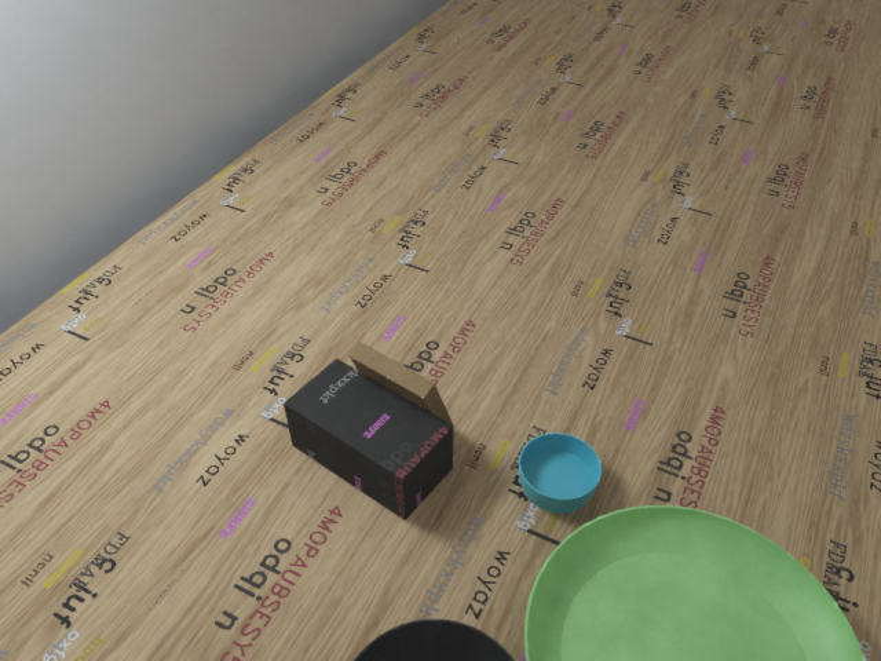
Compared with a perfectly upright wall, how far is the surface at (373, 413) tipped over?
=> 90°.
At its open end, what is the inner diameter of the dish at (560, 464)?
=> 5.3 cm.
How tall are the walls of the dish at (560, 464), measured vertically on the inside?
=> 1.6 cm.
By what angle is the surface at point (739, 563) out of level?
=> 30°.
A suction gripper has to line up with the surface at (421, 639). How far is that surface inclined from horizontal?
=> 68°.
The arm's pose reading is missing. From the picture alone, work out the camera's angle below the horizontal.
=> 43°.
